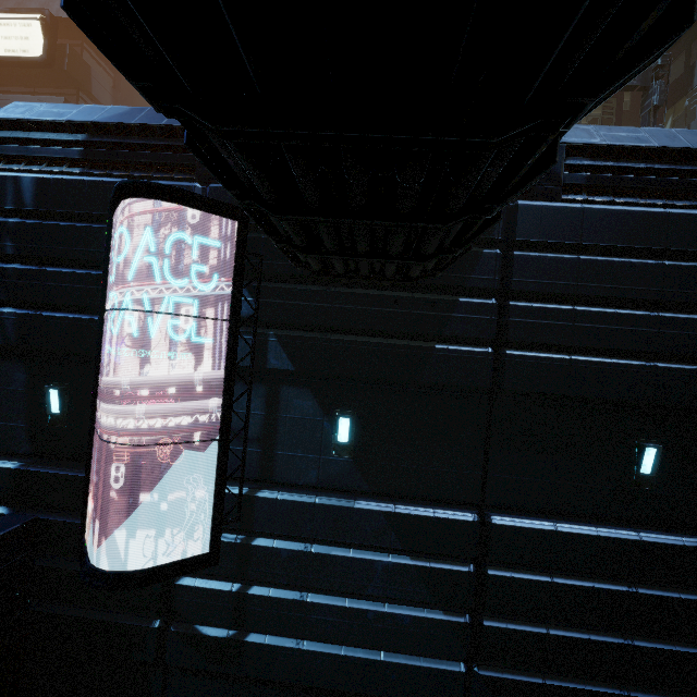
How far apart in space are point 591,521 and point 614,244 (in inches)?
208

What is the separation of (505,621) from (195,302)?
863 cm

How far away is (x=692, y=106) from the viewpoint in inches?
752

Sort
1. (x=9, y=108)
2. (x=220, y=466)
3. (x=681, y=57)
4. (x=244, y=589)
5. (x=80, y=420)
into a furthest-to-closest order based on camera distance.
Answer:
(x=681, y=57)
(x=9, y=108)
(x=80, y=420)
(x=244, y=589)
(x=220, y=466)

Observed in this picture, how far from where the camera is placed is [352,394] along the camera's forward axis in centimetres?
692

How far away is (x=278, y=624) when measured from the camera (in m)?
6.75

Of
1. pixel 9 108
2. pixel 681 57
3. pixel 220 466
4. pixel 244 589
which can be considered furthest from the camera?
pixel 681 57

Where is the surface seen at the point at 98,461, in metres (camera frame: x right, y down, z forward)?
(-5.20, 2.34, 7.25)

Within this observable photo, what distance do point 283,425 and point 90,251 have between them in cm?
528

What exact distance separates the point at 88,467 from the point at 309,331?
4876 mm

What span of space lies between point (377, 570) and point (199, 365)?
5.26m

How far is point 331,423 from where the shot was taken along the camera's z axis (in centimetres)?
694

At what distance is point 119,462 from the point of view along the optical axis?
7.22m

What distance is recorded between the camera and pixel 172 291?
6.96 metres

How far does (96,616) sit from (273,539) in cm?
396

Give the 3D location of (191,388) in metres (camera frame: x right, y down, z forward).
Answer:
(-3.29, 0.83, 7.28)

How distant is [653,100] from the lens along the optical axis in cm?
1647

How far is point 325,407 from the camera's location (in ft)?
22.8

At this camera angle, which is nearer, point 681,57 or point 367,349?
point 367,349

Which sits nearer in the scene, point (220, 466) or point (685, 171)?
point (220, 466)

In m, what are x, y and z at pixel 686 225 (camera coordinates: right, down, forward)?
(6.16, -2.23, 6.35)

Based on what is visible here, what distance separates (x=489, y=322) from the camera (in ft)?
21.5

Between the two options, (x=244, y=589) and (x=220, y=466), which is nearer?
(x=220, y=466)
